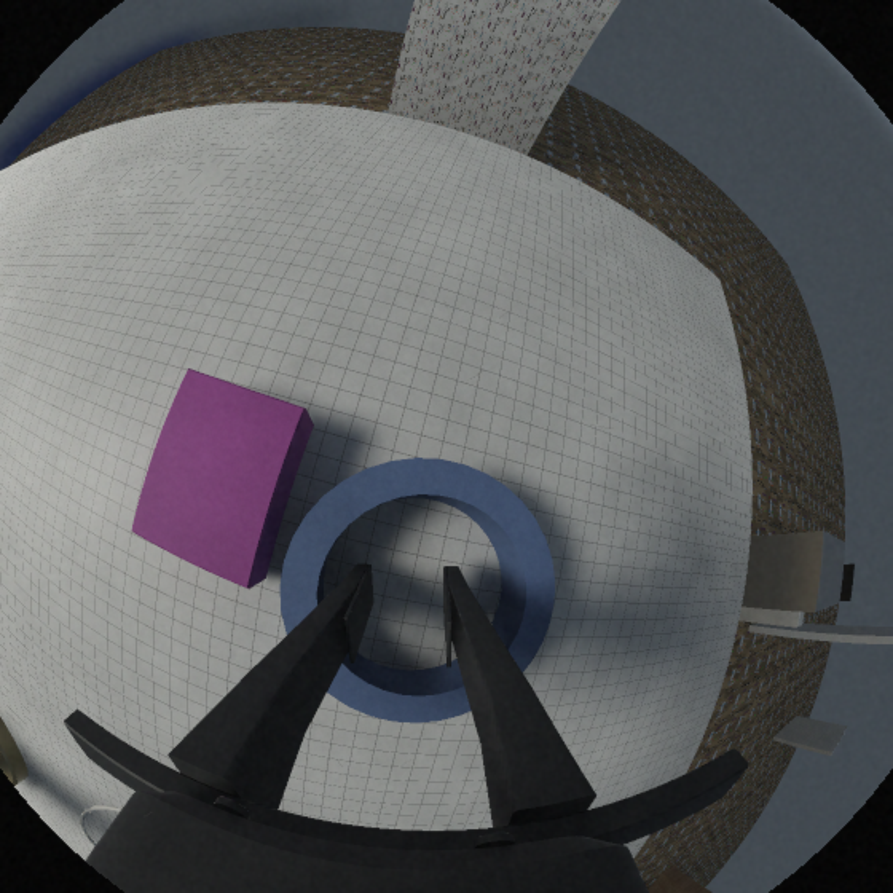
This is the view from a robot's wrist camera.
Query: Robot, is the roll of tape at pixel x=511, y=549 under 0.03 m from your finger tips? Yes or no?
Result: no
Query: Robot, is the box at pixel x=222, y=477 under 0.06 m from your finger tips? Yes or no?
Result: no
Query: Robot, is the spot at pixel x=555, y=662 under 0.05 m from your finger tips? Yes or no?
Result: no
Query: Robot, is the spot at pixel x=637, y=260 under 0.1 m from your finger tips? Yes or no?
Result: no
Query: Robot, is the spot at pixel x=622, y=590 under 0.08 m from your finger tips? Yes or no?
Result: no
